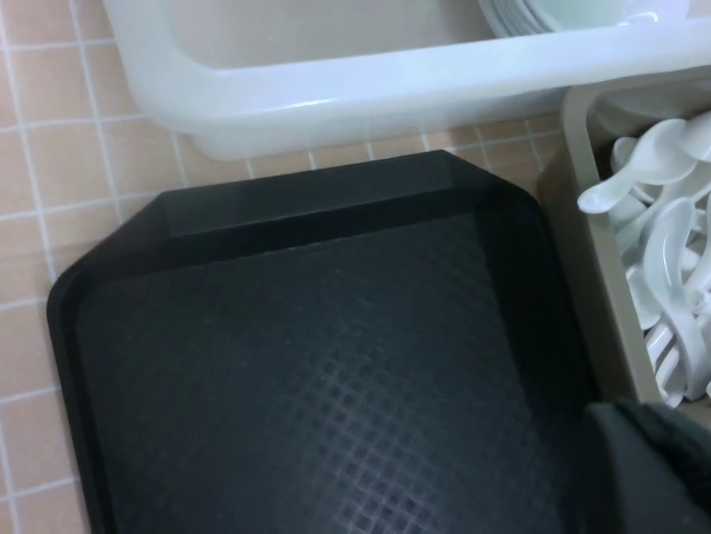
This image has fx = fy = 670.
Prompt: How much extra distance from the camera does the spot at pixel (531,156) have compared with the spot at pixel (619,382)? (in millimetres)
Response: 89 millimetres

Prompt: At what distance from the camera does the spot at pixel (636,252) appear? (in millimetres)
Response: 397 millimetres

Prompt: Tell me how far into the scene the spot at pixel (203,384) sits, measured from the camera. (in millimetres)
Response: 375 millimetres

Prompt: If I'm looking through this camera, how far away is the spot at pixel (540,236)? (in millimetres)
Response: 430 millimetres

